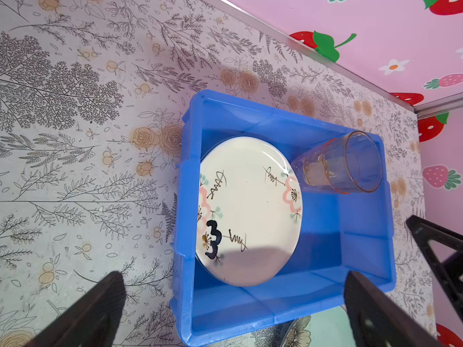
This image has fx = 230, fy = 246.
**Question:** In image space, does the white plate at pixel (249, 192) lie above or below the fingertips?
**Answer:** Above.

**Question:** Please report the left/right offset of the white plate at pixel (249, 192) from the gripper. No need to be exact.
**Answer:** Right by 2 cm.

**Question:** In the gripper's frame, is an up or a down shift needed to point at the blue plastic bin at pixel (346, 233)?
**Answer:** Down.

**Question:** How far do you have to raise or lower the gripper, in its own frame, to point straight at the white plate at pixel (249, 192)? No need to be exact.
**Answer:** Down by 12 cm.

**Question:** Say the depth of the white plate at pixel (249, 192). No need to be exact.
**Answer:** About 35 cm.

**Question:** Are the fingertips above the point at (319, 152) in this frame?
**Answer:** No.

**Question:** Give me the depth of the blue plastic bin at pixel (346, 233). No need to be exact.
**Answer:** About 45 cm.

